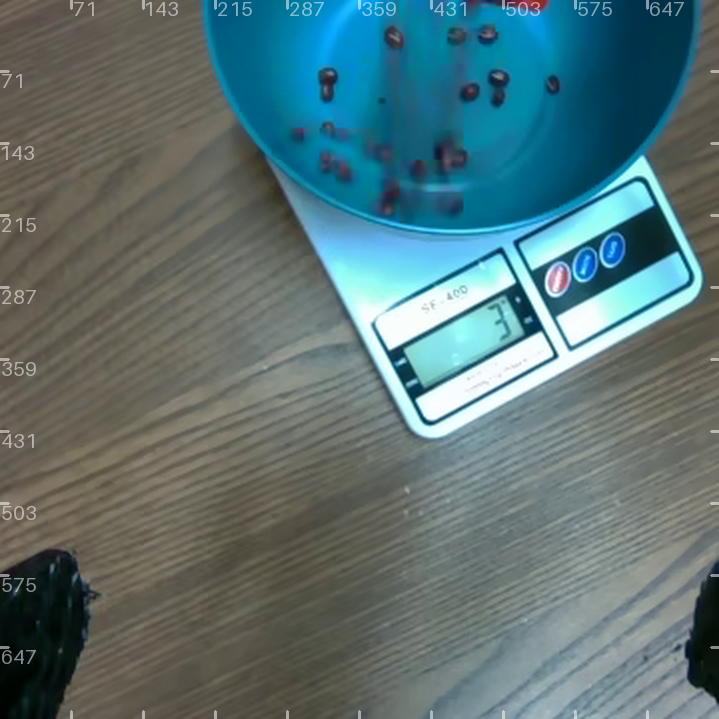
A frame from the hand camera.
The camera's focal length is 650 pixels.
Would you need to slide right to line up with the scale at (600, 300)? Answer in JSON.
{"estimate": true}

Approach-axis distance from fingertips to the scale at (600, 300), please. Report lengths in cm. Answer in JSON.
{"estimate_cm": 20.6}

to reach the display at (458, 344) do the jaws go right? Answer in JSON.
{"estimate": true}

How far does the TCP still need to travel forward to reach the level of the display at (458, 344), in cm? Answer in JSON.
{"estimate_cm": 19.3}

